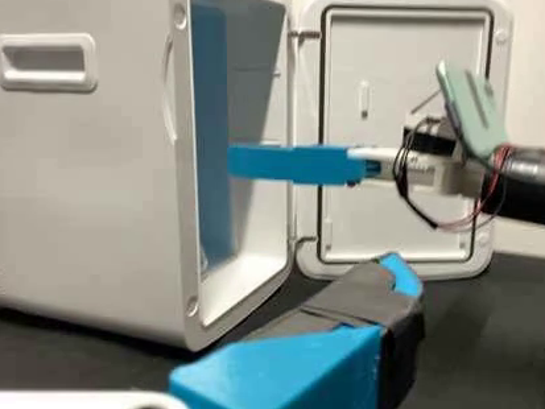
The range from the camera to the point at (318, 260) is 29.6 inches.
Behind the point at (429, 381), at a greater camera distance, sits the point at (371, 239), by 9.6 inches.
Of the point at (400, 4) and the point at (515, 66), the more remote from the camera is the point at (515, 66).
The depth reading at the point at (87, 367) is 20.6 inches.
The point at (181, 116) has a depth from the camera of 18.1 inches.
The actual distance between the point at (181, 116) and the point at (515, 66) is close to 21.7 inches.
